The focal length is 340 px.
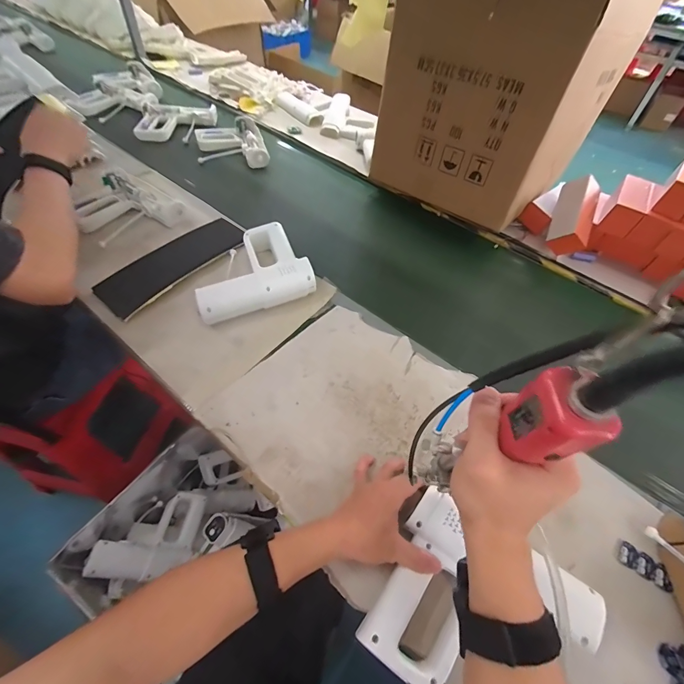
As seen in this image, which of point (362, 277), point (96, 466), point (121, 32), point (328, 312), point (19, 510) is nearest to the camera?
point (328, 312)

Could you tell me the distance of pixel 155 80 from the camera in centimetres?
126.1

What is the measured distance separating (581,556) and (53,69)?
2406 mm

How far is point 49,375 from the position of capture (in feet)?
2.21

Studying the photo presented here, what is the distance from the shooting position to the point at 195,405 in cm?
52.1

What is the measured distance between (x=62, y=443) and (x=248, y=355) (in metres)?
0.68

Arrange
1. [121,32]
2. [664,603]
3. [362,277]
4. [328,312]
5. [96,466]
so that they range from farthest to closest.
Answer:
[121,32] → [96,466] → [362,277] → [328,312] → [664,603]

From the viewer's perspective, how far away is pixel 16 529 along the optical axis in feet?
3.54

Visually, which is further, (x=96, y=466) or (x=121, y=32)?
(x=121, y=32)

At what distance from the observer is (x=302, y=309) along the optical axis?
64.3cm

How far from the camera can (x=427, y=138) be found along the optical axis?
0.75 m

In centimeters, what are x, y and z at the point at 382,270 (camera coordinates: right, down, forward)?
(10.2, -17.9, 85.0)

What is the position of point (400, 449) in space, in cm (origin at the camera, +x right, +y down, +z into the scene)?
(8.6, 15.8, 50.2)

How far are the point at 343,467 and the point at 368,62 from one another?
1.91 m

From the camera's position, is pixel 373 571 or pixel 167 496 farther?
pixel 167 496

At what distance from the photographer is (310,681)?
20.23 inches

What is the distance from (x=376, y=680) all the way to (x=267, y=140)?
1591 mm

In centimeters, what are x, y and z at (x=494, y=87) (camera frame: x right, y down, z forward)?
(28.2, -46.9, 63.0)

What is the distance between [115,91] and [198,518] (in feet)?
4.59

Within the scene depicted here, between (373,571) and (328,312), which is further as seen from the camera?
(328,312)

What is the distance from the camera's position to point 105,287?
2.127 ft

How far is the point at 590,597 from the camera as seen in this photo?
14.44 inches

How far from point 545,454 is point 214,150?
1.14 m
